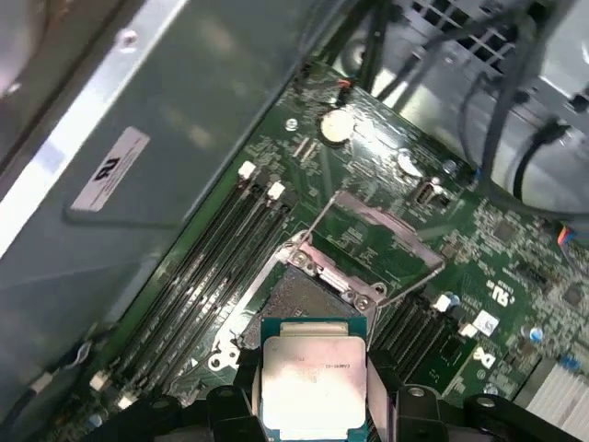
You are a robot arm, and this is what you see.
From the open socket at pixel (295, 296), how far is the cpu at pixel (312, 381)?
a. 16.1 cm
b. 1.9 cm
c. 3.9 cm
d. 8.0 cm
d
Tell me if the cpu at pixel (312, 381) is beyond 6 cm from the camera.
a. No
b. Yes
b
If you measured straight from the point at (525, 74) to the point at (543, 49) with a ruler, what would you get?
1.0 cm
